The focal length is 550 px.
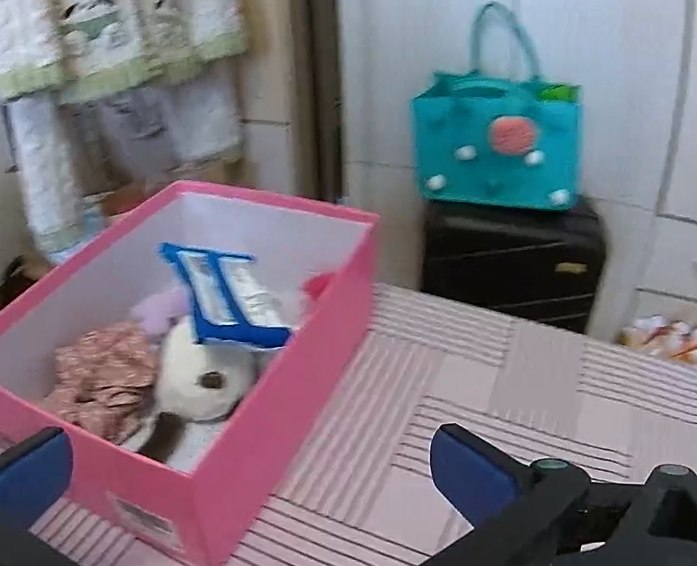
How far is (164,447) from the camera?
382 millimetres

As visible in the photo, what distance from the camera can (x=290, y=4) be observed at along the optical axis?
3.848 feet

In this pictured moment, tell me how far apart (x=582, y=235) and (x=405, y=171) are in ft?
1.372

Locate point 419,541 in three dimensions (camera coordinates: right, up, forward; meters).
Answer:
(0.051, -0.166, 0.337)

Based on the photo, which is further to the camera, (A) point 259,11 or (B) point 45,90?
(A) point 259,11

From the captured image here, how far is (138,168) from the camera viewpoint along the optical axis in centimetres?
154.7

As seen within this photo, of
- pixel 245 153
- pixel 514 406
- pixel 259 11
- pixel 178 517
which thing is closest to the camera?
pixel 178 517

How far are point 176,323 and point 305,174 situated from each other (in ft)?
3.494

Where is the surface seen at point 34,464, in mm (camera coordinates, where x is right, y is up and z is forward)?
(-60, -35, 93)

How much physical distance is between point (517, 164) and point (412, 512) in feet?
2.384

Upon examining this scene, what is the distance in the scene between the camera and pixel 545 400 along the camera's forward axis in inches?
17.57

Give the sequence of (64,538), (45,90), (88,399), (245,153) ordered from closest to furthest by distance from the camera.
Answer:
1. (64,538)
2. (88,399)
3. (45,90)
4. (245,153)

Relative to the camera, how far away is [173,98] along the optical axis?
1246mm

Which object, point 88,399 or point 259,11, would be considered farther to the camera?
point 259,11

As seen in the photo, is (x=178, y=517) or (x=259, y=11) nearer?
(x=178, y=517)

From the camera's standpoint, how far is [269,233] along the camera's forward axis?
51.1 cm

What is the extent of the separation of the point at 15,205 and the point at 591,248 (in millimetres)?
1540

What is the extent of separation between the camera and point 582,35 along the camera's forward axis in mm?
934

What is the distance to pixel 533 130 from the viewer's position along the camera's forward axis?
0.882 metres

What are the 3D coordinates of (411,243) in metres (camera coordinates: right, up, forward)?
(0.146, 0.090, 1.291)

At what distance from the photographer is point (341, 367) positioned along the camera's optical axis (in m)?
0.453

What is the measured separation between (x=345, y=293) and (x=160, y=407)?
16.1 centimetres

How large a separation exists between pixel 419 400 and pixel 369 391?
0.042 meters
